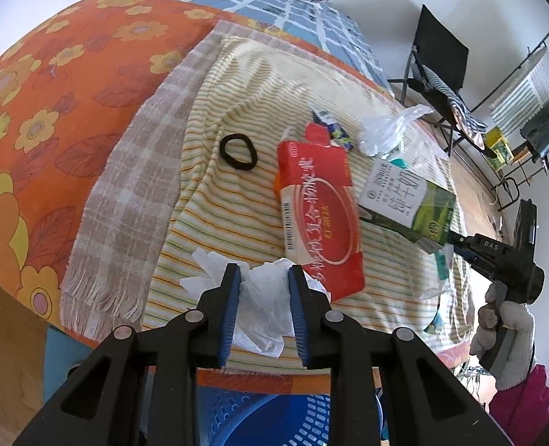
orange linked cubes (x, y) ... orange linked cubes not found
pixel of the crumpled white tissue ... x=261, y=310
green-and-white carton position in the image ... x=406, y=199
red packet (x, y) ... x=319, y=214
